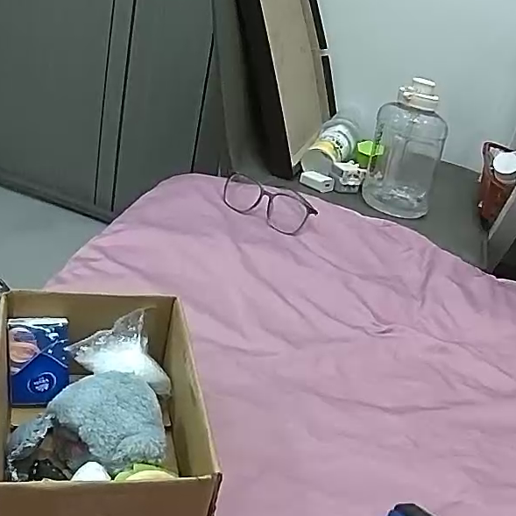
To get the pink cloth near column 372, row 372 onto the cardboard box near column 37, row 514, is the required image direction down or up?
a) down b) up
a) down
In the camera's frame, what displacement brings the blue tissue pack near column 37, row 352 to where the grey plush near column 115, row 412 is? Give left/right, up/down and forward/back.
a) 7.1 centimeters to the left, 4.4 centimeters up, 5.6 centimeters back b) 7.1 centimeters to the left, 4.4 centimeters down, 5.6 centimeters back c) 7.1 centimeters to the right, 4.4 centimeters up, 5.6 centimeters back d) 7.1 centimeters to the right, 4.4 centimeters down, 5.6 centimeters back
d) 7.1 centimeters to the right, 4.4 centimeters down, 5.6 centimeters back
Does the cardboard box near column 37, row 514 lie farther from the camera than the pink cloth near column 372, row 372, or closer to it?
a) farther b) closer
b) closer
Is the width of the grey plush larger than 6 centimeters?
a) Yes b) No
a) Yes
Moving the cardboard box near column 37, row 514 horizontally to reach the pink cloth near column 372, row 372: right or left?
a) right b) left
a) right
